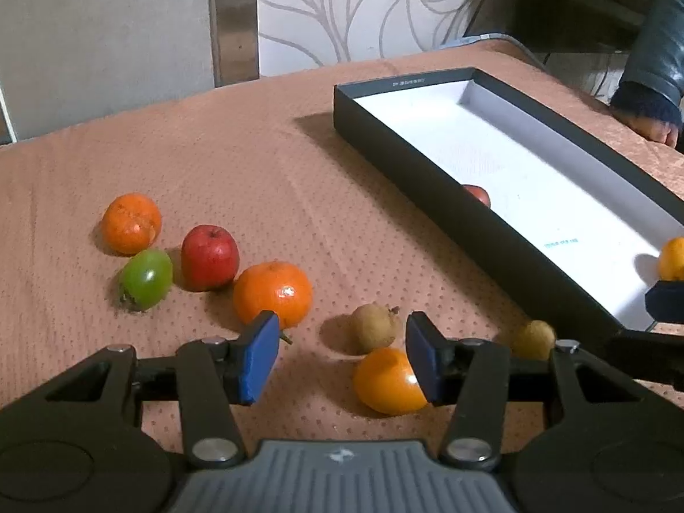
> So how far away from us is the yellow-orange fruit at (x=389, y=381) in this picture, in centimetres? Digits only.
17.1
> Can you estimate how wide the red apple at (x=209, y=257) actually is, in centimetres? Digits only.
3.3
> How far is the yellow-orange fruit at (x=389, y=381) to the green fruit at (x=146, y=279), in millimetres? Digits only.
134
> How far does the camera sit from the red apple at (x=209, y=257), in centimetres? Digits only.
22.0
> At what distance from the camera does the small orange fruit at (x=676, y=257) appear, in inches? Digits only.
9.3
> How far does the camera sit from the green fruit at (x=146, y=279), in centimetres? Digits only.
20.9
